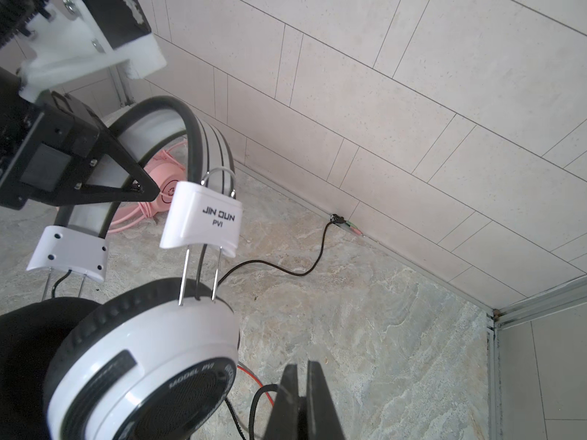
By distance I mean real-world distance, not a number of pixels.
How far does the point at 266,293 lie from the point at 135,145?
0.36m

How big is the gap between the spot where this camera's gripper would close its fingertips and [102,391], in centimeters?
9.5

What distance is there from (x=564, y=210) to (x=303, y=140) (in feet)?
1.69

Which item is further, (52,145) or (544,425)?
(544,425)

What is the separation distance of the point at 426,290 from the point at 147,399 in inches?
24.86

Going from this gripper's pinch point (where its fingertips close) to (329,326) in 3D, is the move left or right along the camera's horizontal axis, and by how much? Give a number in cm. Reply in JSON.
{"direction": "right", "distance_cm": 7.2}

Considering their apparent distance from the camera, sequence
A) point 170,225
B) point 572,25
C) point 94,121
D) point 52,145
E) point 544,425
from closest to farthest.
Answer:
1. point 170,225
2. point 52,145
3. point 94,121
4. point 572,25
5. point 544,425

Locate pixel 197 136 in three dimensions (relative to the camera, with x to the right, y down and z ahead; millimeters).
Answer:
(-60, -48, 161)

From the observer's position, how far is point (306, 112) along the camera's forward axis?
0.55 metres

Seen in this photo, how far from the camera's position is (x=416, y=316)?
549 millimetres

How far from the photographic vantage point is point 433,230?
577mm

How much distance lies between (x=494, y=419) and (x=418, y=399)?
179 mm

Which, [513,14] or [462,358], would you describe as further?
[462,358]

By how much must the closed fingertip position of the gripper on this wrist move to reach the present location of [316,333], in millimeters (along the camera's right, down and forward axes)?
(45, 157, 390)

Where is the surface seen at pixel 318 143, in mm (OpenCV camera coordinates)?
(59, -162, 584)

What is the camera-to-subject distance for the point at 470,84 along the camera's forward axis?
15.36 inches

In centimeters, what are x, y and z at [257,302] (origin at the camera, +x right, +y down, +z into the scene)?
(-7.1, 15.7, 49.2)

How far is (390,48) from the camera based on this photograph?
0.41 m

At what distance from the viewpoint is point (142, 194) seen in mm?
243

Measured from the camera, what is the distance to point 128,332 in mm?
120

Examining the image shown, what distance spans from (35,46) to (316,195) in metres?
0.56

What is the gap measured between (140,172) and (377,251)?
0.55 meters

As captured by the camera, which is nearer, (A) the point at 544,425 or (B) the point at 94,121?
(B) the point at 94,121

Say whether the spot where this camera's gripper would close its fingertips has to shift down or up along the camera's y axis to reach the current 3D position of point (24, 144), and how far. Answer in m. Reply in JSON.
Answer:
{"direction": "up", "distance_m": 0.098}

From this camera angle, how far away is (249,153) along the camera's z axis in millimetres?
705

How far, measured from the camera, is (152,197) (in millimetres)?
253

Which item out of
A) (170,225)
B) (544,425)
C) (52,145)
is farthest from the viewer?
(544,425)
